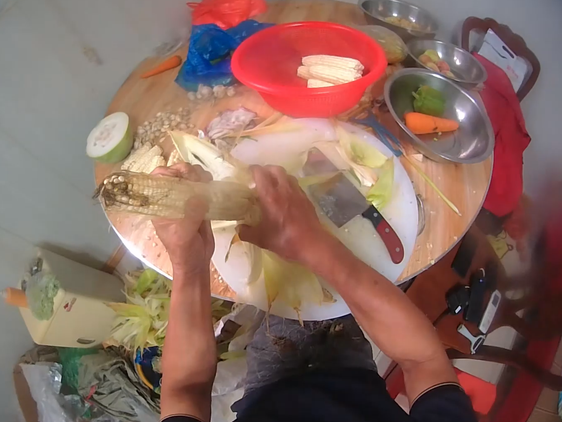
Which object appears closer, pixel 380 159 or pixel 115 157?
pixel 380 159

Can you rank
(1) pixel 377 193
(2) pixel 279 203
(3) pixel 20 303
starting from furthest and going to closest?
(3) pixel 20 303, (1) pixel 377 193, (2) pixel 279 203

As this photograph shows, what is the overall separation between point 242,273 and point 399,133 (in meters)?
0.467

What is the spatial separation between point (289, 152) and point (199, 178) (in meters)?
0.272

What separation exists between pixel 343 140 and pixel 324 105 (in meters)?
0.085

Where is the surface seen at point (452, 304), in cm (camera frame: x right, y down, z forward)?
(56.3, 28.9, 64.8)

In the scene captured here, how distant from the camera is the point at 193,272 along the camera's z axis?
0.307 metres

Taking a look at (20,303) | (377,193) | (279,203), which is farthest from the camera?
(20,303)

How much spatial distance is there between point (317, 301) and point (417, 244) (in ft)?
0.761

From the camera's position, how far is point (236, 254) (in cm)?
46.9

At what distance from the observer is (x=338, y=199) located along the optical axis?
468mm

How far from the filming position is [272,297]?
1.355 ft

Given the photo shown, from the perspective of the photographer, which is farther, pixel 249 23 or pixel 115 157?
pixel 249 23

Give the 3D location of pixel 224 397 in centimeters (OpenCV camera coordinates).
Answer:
(-20.7, 81.3, 88.3)

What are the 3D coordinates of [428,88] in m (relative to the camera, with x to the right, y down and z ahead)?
(0.383, -0.296, 0.510)

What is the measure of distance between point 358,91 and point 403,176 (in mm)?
212

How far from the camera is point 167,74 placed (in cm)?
76.4

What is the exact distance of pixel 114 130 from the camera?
0.555 meters

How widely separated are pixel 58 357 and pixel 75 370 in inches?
6.36

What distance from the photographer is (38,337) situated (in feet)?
1.807

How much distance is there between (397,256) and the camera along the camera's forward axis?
1.321 ft

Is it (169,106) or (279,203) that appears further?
(169,106)

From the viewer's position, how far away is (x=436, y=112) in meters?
0.540
